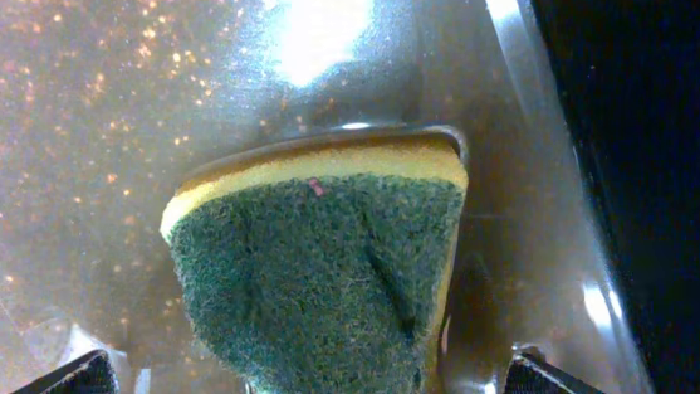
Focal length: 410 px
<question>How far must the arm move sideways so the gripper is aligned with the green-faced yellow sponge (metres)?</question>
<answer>right by 0.001</answer>
